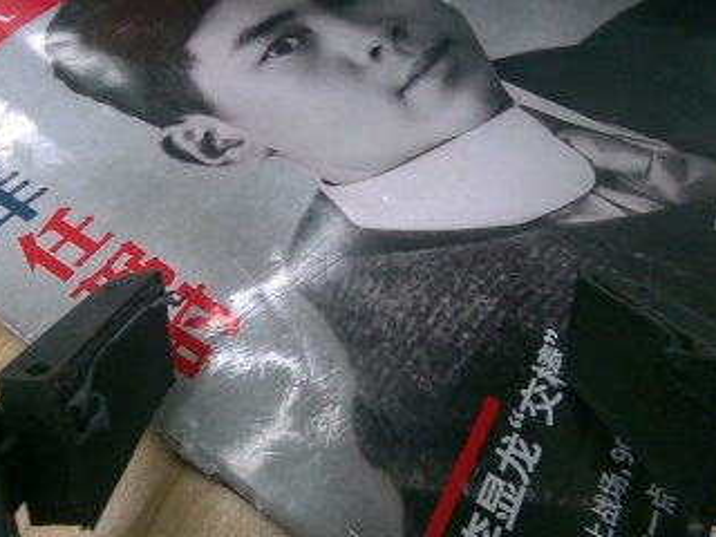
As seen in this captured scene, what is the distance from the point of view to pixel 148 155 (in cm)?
12.3

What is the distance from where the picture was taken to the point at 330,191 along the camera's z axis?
0.121m

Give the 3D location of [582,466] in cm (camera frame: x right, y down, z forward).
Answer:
(4.1, 3.6, 9.3)

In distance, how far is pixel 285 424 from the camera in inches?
3.67

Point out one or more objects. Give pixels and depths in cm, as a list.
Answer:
- cover [345,224]: 11.7 cm

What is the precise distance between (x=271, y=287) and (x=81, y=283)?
43 millimetres

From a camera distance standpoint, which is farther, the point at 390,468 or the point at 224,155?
the point at 224,155

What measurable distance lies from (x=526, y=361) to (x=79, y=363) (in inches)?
3.28

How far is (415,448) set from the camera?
0.093 meters

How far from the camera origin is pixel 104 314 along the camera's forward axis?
6.7 centimetres

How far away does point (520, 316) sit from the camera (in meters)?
0.108

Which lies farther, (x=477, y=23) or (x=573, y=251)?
(x=477, y=23)

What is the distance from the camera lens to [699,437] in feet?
0.216

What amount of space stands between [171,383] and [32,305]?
3.8 cm

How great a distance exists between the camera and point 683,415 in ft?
0.224

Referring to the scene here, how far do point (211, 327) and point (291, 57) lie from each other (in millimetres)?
88

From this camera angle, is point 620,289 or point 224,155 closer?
point 620,289

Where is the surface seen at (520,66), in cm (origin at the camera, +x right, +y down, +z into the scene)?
(4.8, -6.0, 14.8)
